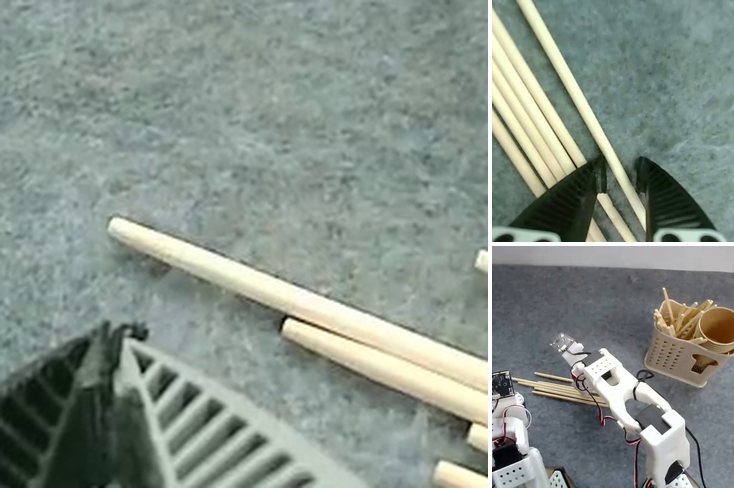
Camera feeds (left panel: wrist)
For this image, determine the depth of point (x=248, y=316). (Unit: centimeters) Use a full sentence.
In camera coordinates, point (x=248, y=316) has a depth of 20.4 cm.

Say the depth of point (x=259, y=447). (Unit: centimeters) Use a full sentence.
The z-distance from the camera to point (x=259, y=447) is 10.9 cm.

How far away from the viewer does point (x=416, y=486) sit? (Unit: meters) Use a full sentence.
Point (x=416, y=486) has a depth from the camera of 0.189 m.

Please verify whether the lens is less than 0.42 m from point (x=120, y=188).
Yes

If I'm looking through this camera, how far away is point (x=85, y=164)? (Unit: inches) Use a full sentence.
The camera sees point (x=85, y=164) at a depth of 8.7 in.

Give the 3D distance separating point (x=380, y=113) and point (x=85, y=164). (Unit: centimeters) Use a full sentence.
The distance from point (x=380, y=113) to point (x=85, y=164) is 6.7 cm.

